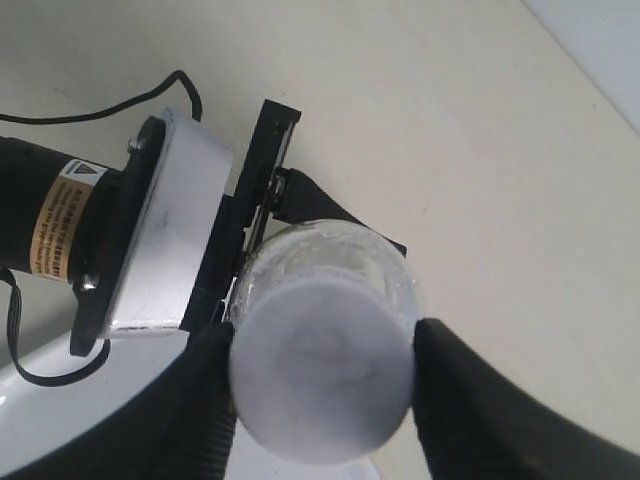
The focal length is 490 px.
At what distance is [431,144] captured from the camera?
1.201ft

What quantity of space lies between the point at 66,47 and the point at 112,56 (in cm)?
3.4

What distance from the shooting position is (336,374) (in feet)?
0.340

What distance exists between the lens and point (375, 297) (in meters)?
0.103

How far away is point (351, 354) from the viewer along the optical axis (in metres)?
0.103

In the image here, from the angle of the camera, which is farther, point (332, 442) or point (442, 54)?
point (442, 54)

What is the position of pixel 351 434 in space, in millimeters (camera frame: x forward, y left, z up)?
(105, -7, -46)

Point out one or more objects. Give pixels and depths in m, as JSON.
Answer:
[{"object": "round white bottle cap", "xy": [320, 384], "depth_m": 0.104}]

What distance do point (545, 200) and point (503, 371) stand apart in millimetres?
127

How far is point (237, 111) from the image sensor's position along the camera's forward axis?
14.22 inches

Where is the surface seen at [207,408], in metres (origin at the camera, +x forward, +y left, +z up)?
(0.092, 0.021, -0.035)

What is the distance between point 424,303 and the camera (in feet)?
1.110

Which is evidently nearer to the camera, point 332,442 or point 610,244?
point 332,442

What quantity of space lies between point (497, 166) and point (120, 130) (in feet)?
0.899

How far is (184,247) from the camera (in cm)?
15.9

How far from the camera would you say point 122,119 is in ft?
1.160

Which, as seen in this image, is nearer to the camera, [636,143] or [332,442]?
[332,442]
